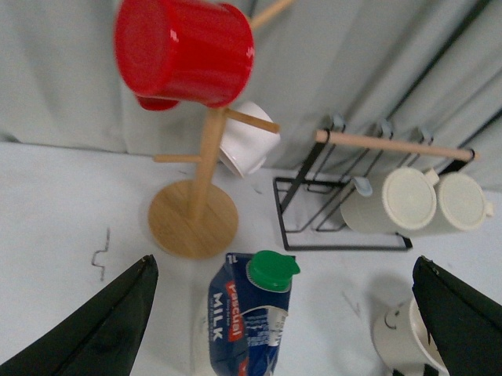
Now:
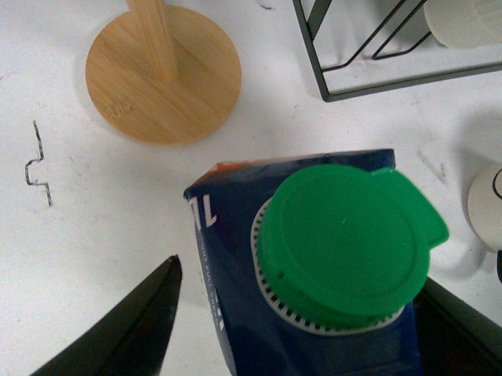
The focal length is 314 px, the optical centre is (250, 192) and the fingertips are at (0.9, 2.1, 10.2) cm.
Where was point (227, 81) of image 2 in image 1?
[229, 228]
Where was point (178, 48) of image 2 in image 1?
[205, 205]
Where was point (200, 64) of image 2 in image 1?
[215, 215]
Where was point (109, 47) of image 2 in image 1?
[166, 196]
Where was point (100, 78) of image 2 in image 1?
[156, 212]
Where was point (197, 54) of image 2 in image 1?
[215, 210]
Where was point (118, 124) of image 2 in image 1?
[159, 239]
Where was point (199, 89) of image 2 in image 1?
[212, 229]
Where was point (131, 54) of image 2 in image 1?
[177, 203]
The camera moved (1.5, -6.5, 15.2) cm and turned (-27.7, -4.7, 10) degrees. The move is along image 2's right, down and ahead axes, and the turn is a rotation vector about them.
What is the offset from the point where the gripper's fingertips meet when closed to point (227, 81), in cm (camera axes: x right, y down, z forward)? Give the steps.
Same point in image 1: (229, 228)
Lens distortion: small, but the shift is too small to rely on once the turn is undone
Depth by eye ≈ 26.1 cm
Right of the camera = (x - centre x) * depth / focal length = (227 - 250) * 26.1 / 314 = -1.9 cm
Down from the camera = (y - centre y) * depth / focal length = (81 - 192) * 26.1 / 314 = -9.2 cm
From the fingertips = (right, down, depth) - fingertips = (-1.9, -9.2, 26.1) - (0.9, 2.1, 10.2) = (-2.8, -11.3, 15.9) cm
Would the fingertips close on that exact spot? no
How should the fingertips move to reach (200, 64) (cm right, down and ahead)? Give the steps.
Same point in image 1: (215, 215)
Lens distortion: small
Without the rotation = (215, 215) rotated by (27.7, 4.7, -10) degrees = (230, 61)
Parallax in x = 230 - 200 = 30 px
Pixels from centre = 230 - 250 = -20 px
Depth = (focal length * move right - pixels from centre * move ahead) / parallax = (314 * 1.5 - (-20) * 15.2) / 30 = (471 - (-304)) / 30 = 775 / 30 = 25.8 cm
Right of the camera = (x - centre x) * depth / focal length = (200 - 250) * 25.8 / 314 = -4.1 cm
Down from the camera = (y - centre y) * depth / focal length = (64 - 192) * 25.8 / 314 = -10.5 cm
From the fingertips = (right, down, depth) - fingertips = (-4.1, -10.5, 25.8) - (0.9, 2.1, 10.2) = (-5.0, -12.6, 15.6) cm
Would the fingertips close on that exact spot? no
